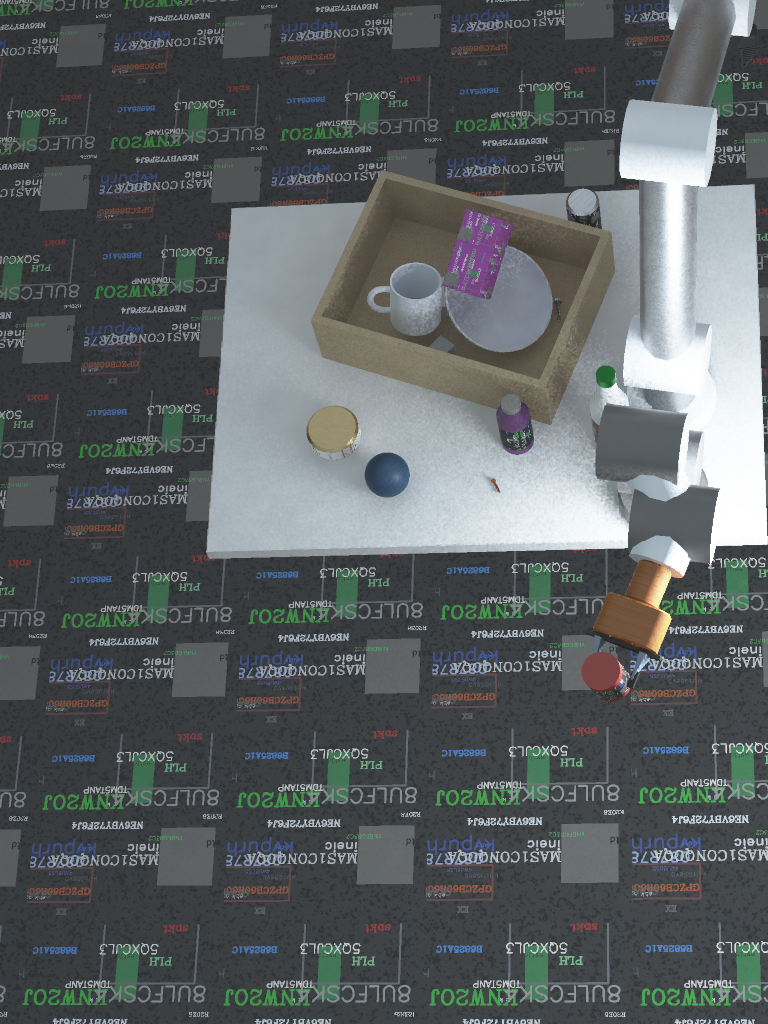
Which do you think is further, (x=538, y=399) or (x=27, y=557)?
(x=27, y=557)

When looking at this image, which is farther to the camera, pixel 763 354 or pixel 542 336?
pixel 763 354

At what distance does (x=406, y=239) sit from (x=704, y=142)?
0.843m

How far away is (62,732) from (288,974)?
0.673 metres

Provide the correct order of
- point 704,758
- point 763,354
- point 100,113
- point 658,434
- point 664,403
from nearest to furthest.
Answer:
point 658,434 → point 664,403 → point 704,758 → point 763,354 → point 100,113

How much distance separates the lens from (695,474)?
3.654 meters

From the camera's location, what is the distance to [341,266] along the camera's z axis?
394.2cm

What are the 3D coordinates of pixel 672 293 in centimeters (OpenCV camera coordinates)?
(42.3, -32.1, 359.2)

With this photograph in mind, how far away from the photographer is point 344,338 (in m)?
3.914

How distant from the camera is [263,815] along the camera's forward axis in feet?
15.160

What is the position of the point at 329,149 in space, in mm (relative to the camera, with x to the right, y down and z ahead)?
(-117, -780, 5268)

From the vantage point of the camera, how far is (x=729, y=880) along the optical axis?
4.442 m

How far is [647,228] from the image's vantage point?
350.6cm

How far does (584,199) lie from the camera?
3.918m

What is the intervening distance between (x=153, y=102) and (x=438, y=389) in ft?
5.619

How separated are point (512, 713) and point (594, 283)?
1059mm

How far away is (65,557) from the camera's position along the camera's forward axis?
4.921 m
